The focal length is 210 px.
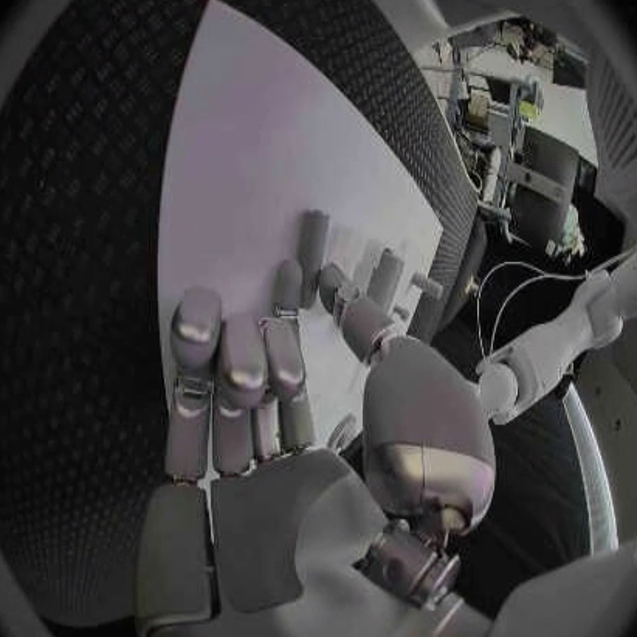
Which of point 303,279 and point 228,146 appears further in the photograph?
point 303,279

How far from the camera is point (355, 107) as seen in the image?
11.4cm

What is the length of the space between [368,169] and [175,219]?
0.134 meters

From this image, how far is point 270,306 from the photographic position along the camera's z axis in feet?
0.434

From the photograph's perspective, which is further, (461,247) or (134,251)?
(461,247)

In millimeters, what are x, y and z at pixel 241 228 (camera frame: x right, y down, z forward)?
(-39, -37, 98)

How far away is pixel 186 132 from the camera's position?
63 millimetres

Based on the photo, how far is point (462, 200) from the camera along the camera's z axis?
0.378 metres

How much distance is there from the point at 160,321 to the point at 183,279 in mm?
20

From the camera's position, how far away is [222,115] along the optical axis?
0.228 ft

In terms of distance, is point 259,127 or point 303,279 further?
point 303,279

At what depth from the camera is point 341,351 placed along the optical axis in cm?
21.9

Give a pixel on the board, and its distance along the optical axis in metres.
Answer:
(245, 132), 0.080 metres

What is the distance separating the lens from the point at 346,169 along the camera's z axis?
0.130 meters

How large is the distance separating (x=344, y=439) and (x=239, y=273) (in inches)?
11.32

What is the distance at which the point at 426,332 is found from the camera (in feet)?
1.783

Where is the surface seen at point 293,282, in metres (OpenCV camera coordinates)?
(-0.015, -0.017, 0.124)
